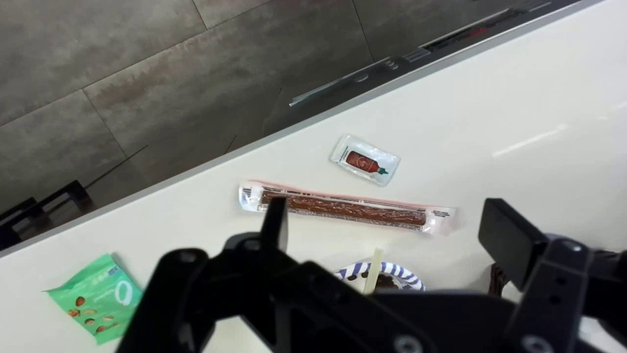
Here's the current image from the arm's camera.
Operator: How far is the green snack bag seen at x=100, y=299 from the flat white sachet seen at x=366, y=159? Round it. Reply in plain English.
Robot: From the green snack bag seen at x=100, y=299 to the flat white sachet seen at x=366, y=159 it is 14 inches.
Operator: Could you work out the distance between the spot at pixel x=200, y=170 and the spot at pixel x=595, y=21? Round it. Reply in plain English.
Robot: Measured point to point, the spot at pixel x=200, y=170 and the spot at pixel x=595, y=21 are 18 inches apart.
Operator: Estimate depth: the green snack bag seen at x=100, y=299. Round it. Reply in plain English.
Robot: The distance between the lens and the green snack bag seen at x=100, y=299 is 17 inches.
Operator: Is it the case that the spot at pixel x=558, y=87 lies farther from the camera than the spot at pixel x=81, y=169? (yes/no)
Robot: no
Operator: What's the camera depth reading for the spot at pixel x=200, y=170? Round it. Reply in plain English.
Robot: In camera coordinates, the spot at pixel x=200, y=170 has a depth of 16 inches.
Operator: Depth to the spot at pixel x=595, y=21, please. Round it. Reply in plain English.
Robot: The spot at pixel x=595, y=21 has a depth from the camera of 15 inches.
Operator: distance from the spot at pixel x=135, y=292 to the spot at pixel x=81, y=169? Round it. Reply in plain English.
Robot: The distance of the spot at pixel x=135, y=292 from the spot at pixel x=81, y=169 is about 45 inches.
